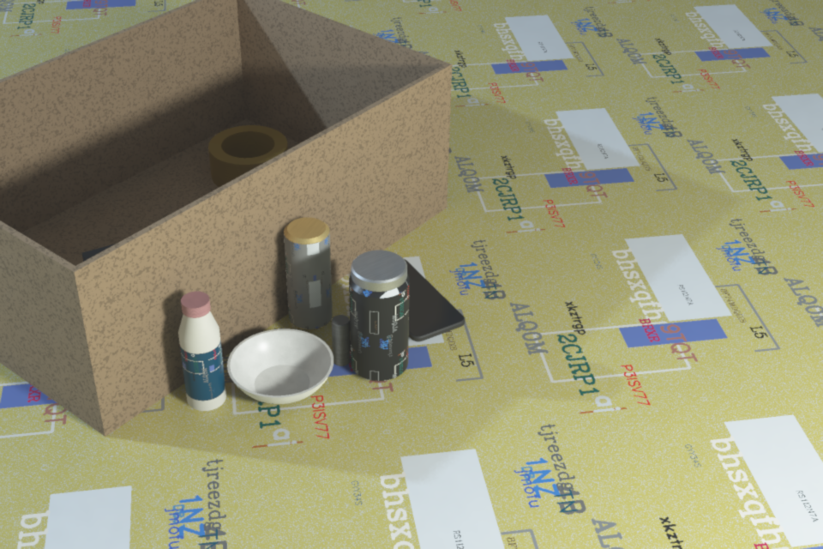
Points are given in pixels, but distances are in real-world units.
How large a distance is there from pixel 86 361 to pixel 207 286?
16.3 cm

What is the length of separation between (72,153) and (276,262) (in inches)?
15.47

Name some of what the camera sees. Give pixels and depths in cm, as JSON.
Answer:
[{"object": "bottle", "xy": [201, 353], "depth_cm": 128.4}, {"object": "can", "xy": [309, 273], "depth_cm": 139.5}]

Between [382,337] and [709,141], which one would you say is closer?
[382,337]

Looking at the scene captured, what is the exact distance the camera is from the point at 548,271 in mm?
1555

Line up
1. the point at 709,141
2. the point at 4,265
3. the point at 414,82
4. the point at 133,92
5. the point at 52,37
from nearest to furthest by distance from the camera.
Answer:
the point at 4,265 → the point at 414,82 → the point at 133,92 → the point at 709,141 → the point at 52,37

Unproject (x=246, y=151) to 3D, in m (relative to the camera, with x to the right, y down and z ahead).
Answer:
(-0.242, -0.181, 1.757)

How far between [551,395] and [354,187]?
357 mm

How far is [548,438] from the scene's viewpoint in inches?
51.32

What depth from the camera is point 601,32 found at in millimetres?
2150

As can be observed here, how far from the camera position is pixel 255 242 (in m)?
1.37

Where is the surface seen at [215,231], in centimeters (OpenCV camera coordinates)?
(-21.4, -4.7, 130.8)

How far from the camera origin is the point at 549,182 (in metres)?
1.73

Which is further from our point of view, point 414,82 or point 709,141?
point 709,141

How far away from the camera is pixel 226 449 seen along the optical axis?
1.28 meters

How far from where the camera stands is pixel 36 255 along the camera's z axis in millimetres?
1204

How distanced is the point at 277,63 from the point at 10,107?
0.41 metres

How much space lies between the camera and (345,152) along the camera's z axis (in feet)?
4.72
